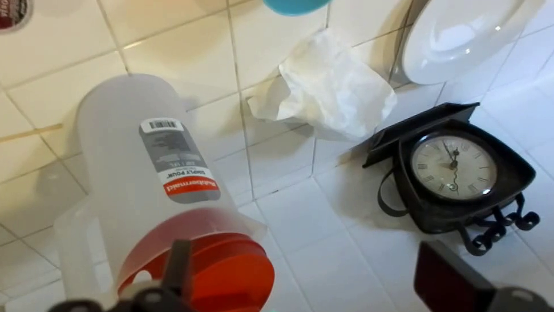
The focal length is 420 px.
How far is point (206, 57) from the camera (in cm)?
43.5
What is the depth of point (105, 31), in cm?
37.0
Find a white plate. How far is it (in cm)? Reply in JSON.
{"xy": [463, 29], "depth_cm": 55.6}
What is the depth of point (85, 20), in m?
0.36
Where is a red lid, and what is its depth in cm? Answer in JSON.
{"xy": [230, 262], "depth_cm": 30.9}
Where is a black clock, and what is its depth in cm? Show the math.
Location: (461, 175)
Endpoints: (418, 115), (489, 249)
Apparent span = √((489 - 418)² + (249 - 115)²) = 152 px
Actual span ≈ 24.1 cm
Distance from the camera = focal length · actual span / apparent span = 420 · 24.1 / 152 = 66.6 cm
